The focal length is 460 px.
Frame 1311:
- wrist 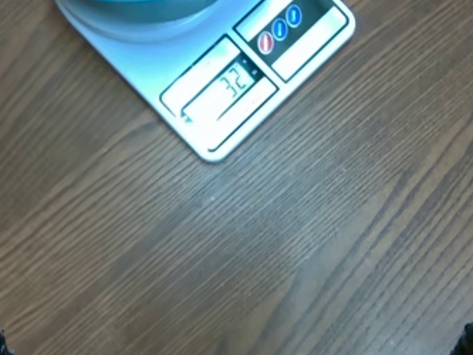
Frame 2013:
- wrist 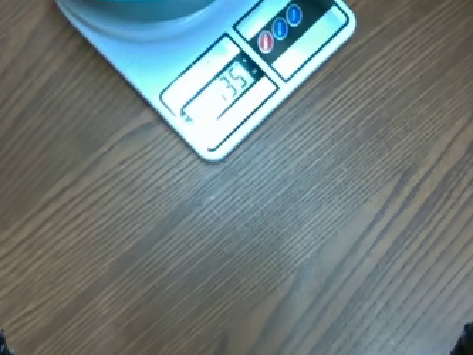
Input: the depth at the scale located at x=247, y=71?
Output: Its depth is about 33.2 cm.
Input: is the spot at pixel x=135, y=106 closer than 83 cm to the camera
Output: Yes.
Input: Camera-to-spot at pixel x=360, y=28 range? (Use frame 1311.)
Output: 35.5 cm.
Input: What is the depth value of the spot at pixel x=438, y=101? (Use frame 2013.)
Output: It's 34.4 cm away.
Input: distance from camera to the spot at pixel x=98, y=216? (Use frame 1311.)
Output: 33.7 cm from the camera.
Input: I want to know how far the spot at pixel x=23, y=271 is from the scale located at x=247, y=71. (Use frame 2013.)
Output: roughly 21.8 cm
